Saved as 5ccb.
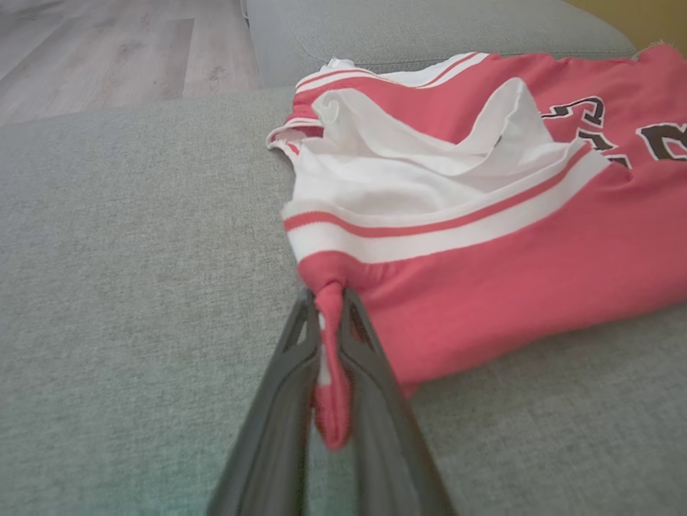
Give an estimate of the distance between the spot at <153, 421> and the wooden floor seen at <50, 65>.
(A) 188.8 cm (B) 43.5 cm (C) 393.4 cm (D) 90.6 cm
(A) 188.8 cm
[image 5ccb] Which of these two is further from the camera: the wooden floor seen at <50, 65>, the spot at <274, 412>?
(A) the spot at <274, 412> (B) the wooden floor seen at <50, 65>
(B) the wooden floor seen at <50, 65>
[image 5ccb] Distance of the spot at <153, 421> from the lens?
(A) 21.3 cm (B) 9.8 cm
(B) 9.8 cm
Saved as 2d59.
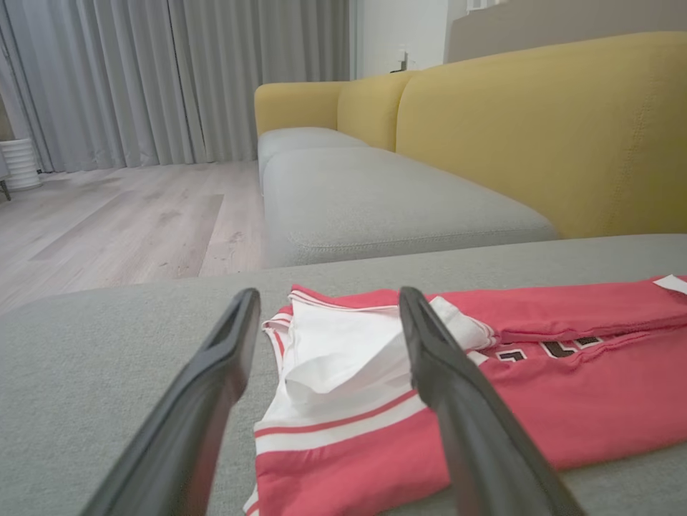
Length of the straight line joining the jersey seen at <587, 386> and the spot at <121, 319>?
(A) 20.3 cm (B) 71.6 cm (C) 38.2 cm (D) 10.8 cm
(C) 38.2 cm
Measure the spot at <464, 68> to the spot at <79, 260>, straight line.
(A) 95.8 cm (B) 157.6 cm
(B) 157.6 cm
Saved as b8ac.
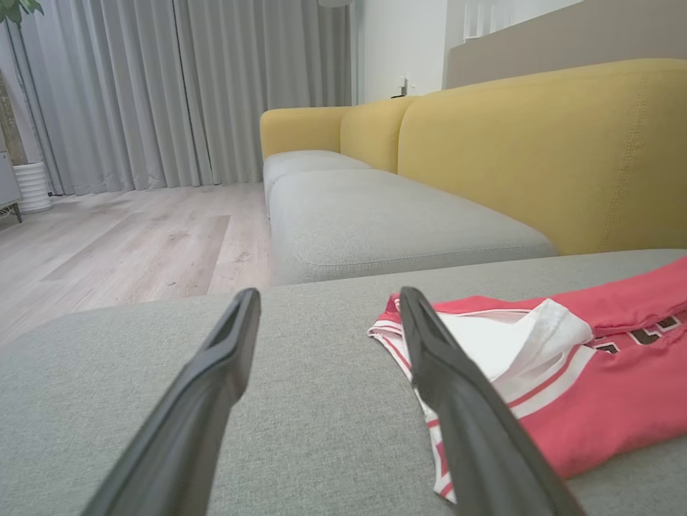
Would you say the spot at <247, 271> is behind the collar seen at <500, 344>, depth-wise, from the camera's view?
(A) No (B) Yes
(B) Yes
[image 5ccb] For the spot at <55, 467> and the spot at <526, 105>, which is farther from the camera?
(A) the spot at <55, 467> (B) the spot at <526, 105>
(B) the spot at <526, 105>
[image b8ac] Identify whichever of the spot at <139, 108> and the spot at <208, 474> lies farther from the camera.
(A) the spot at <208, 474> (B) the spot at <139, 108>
(B) the spot at <139, 108>
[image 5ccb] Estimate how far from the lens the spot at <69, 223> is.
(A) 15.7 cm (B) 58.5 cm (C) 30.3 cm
(A) 15.7 cm
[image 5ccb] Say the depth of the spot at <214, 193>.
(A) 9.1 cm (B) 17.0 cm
(B) 17.0 cm
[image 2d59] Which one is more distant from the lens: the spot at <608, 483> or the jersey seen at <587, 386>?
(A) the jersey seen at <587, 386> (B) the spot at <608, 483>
(A) the jersey seen at <587, 386>
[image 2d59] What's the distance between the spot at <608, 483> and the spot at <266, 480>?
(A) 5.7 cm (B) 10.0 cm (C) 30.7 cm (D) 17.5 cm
(D) 17.5 cm
